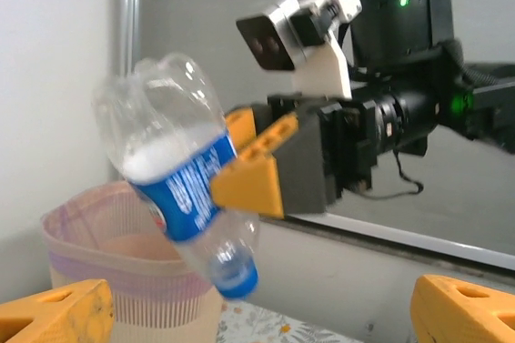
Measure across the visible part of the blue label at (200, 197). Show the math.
True size ~ 3.5 cm
Edge pixels: (183, 165), (212, 219)
Size in pixels = sqrt((212 - 183)**2 + (219 - 165)**2) = 61 px
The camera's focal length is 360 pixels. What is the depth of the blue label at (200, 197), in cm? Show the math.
Distance = focal length * true size / size in pixels = 360 * 3.5 / 61 = 20.7 cm
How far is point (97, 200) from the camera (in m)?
0.589
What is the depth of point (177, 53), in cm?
86.7
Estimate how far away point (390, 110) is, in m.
0.256
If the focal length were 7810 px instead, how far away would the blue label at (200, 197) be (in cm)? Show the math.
Distance = focal length * true size / size in pixels = 7810 * 3.5 / 61 = 448.1 cm
